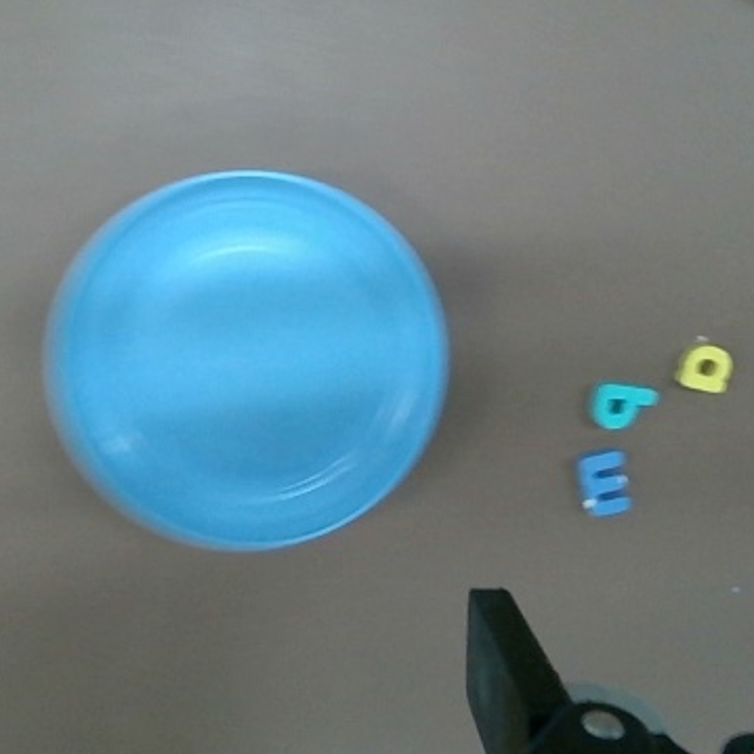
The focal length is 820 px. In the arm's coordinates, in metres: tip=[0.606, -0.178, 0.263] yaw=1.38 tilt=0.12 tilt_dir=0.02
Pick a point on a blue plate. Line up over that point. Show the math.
Blue plate: at (244, 353)
Where the gripper would land: (248, 318)
Gap right in the picture ≈ -0.003 m
Gap up in the picture ≈ -0.018 m
Picture right, in the arm's axes = (cos(yaw), sin(yaw)) = (cos(1.38), sin(1.38)) = (0.190, 0.982)
Picture up, in the arm's axes = (-sin(yaw), cos(yaw)) = (-0.982, 0.190)
Move = gap right × picture right + gap up × picture up = -0.003 × (0.190, 0.982) + (-0.018) × (-0.982, 0.190) = (0.017, -0.006) m
New position = tip + move = (0.606, -0.178) + (0.017, -0.006) = (0.623, -0.184) m
Distance to move = √(0.017² + (-0.006)²) = 0.018 m
Lined up to begin with (within 0.02 m)? 0.018 < 0.02, so yes
